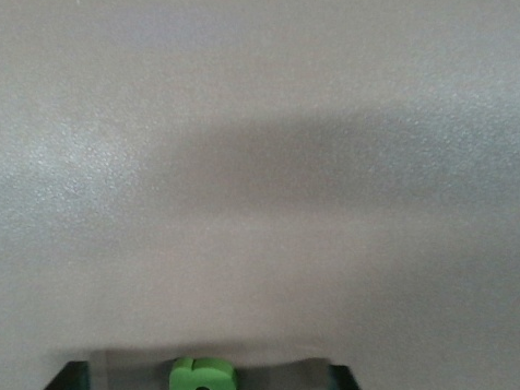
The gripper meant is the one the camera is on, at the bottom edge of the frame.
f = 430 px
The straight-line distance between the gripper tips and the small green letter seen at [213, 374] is 23mm.
